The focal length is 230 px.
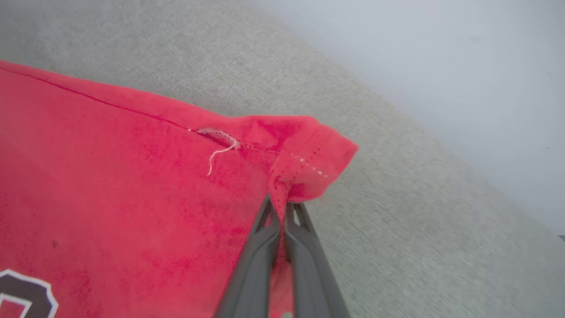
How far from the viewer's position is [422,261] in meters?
0.197

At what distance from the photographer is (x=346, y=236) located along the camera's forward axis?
0.194 meters

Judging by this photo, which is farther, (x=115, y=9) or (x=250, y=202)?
(x=115, y=9)

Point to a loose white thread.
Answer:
(211, 164)

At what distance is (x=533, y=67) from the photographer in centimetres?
21.6

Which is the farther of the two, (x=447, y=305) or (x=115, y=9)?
(x=115, y=9)

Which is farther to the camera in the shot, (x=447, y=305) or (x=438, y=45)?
(x=438, y=45)

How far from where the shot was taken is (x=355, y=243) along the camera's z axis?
0.635 ft

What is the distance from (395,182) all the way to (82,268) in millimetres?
273

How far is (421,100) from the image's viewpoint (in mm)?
313

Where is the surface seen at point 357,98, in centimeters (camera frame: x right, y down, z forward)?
(6.0, -4.8, 18.4)

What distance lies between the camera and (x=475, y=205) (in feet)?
0.708

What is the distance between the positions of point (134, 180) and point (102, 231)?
0.048m

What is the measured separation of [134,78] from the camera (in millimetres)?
214

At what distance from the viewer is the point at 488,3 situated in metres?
0.197

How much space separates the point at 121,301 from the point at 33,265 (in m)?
0.081

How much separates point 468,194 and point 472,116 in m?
0.135

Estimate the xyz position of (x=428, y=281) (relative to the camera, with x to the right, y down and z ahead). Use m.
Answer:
(0.122, 0.102, 0.193)
